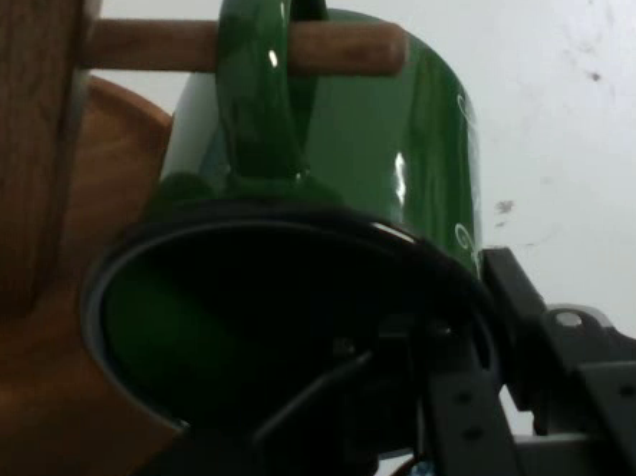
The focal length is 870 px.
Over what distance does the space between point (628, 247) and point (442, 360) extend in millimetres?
268

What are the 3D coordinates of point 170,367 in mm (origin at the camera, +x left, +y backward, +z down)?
(34, -203, 30)

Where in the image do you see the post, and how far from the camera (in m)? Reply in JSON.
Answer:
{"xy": [9, 69], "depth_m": 0.169}

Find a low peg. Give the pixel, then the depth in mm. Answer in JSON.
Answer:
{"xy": [348, 45], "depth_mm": 161}

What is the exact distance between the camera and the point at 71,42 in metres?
0.164

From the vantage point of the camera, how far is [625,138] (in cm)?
40.9

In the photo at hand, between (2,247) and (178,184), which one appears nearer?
(178,184)

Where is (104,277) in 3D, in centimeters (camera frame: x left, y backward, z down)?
(4.0, -16.5, 0.7)

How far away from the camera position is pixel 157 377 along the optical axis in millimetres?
201

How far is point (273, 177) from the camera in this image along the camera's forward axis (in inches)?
5.98

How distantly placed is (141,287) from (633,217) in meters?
0.265

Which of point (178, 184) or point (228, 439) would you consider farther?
point (178, 184)

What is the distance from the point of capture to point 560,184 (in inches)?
15.09

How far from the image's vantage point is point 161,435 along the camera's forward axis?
270 mm

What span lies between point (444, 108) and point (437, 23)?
0.218m

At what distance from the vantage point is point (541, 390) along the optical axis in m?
0.152

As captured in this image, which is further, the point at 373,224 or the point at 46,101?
the point at 46,101

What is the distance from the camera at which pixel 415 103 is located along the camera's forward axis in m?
0.184

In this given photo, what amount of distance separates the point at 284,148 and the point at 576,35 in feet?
1.047
